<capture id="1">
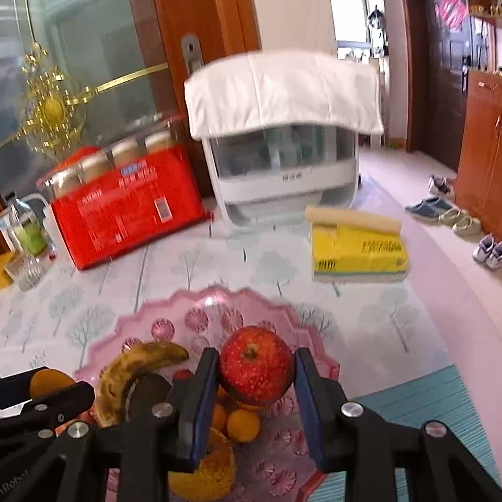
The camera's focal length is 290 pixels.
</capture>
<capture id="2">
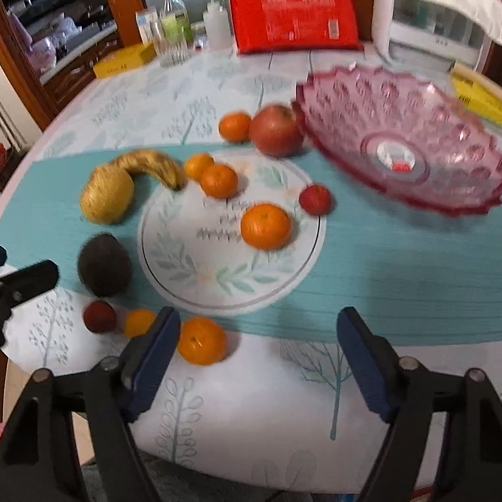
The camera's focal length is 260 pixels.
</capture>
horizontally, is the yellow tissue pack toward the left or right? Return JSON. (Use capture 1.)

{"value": "right"}

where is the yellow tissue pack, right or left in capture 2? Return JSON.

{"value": "left"}

